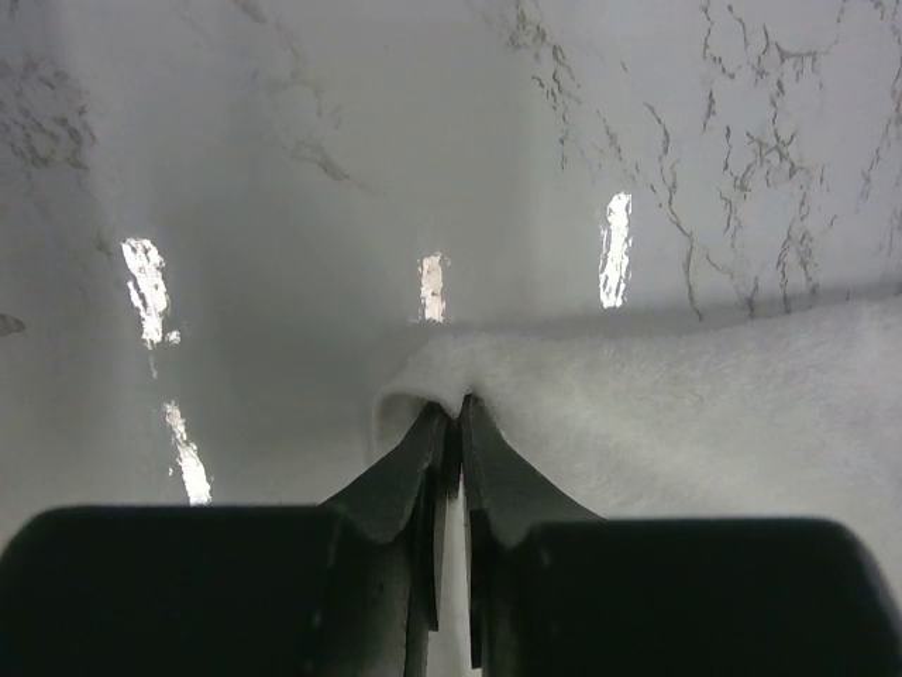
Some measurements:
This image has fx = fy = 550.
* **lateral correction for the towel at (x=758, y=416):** Right.
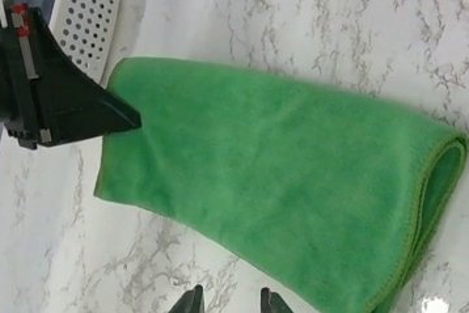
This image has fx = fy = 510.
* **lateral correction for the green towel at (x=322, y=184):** Right.
